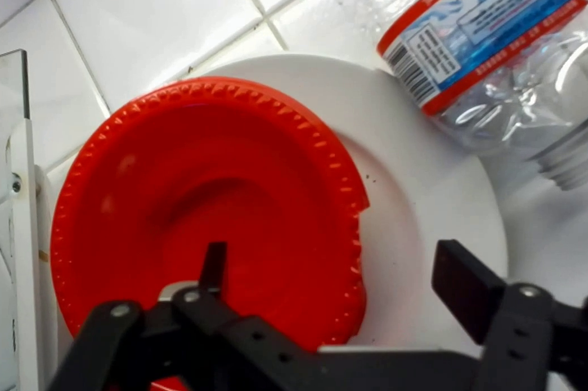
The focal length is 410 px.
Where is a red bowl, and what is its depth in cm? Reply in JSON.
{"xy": [212, 164], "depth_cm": 21.2}
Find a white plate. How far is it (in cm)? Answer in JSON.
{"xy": [430, 192], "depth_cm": 19.8}
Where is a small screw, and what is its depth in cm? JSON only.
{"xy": [120, 310], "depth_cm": 10.9}
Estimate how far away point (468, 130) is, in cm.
17.4
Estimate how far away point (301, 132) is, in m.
0.178
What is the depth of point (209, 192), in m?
0.221
